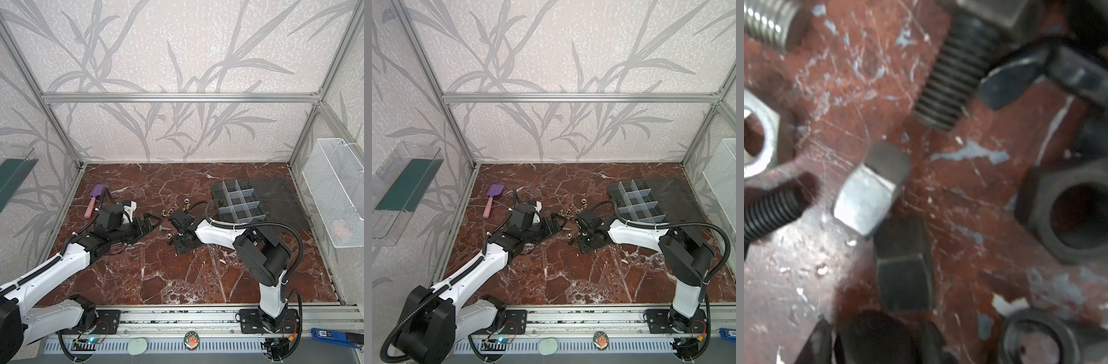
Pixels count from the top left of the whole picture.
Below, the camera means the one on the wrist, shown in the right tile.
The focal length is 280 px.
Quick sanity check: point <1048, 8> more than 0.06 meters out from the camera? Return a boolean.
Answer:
True
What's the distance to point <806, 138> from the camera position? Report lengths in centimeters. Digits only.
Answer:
8.7
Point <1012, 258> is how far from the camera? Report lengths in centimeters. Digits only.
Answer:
9.5
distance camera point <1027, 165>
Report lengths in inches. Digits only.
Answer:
3.5
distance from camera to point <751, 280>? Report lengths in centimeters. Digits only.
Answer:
9.6
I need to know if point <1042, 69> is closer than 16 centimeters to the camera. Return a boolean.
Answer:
True
